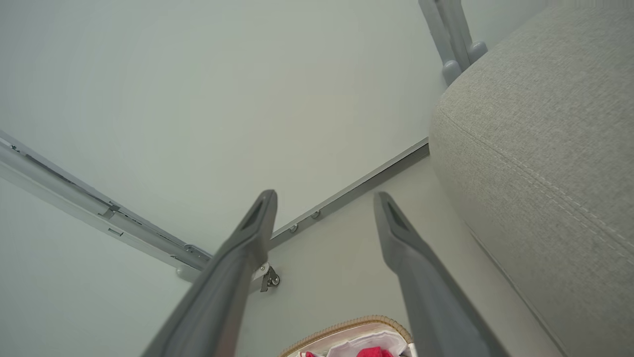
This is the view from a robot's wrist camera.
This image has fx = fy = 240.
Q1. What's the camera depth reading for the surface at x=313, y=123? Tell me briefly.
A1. Estimated at 24.6 in.

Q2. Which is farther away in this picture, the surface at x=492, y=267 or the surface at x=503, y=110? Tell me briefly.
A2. Looks like the surface at x=492, y=267.

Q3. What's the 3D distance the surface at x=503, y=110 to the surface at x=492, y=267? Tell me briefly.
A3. 13.6 in or so.

